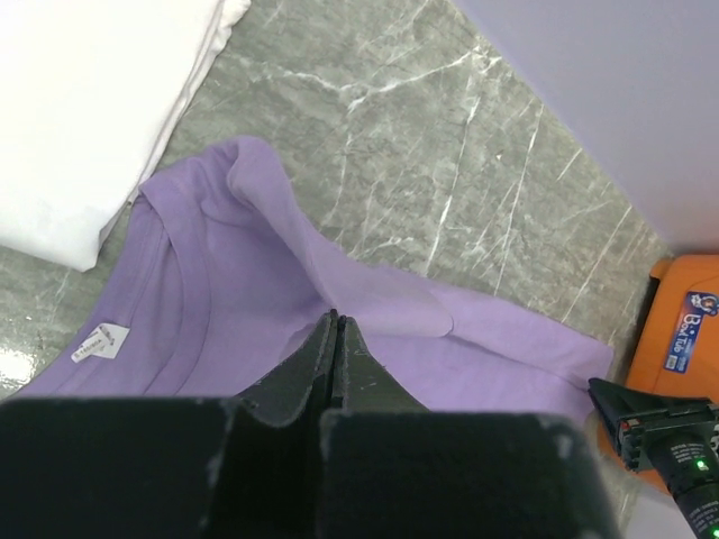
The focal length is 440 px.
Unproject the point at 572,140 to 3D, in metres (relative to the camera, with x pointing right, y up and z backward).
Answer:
(0.271, 0.166, -0.552)

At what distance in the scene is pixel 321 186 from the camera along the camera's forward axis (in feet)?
1.252

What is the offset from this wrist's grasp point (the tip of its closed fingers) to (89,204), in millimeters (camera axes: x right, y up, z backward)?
(-162, 60, -122)

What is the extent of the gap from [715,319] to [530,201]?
0.312 meters

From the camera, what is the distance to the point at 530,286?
54.2 centimetres

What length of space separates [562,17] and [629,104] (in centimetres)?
13.7

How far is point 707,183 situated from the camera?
53.9cm

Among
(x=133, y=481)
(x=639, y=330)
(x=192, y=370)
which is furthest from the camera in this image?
(x=639, y=330)

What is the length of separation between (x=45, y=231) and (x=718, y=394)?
71.7cm

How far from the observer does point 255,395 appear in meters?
0.081

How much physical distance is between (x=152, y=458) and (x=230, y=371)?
0.344 metres

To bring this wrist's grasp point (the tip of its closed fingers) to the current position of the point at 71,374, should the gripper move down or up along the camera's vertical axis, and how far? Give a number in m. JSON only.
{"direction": "down", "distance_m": 0.053}

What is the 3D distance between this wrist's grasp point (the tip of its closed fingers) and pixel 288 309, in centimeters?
23.4

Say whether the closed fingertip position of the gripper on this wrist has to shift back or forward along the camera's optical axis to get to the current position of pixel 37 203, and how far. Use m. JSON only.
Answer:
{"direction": "forward", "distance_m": 0.108}

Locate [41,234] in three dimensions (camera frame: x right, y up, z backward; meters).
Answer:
(-0.190, 0.023, -0.261)

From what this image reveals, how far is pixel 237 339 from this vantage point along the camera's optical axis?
357mm

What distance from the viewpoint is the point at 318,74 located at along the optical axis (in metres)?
0.369

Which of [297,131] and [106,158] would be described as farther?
[297,131]

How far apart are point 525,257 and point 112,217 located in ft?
1.435

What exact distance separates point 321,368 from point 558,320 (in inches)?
21.88

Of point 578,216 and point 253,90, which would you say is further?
point 578,216

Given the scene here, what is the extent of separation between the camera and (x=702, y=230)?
636 millimetres

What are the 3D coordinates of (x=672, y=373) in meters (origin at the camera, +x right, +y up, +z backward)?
(0.429, -0.138, -0.593)

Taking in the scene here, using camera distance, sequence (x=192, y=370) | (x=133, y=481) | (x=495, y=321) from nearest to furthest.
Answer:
(x=133, y=481), (x=192, y=370), (x=495, y=321)

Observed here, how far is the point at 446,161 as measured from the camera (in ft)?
1.479

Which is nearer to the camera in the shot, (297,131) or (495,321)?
(297,131)

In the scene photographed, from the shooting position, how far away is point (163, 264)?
32.2 centimetres
